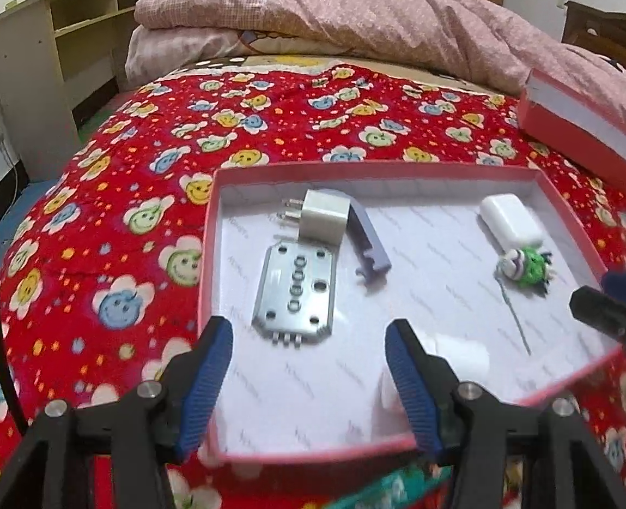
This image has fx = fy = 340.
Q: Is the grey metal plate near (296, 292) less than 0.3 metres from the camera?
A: yes
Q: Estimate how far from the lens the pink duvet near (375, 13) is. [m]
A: 0.571 metres
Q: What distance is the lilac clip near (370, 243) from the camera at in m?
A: 0.199 metres
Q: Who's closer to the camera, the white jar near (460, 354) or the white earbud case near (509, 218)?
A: the white jar
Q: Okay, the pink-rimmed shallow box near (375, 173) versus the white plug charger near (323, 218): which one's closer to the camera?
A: the white plug charger
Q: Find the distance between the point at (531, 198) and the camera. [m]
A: 0.261 metres
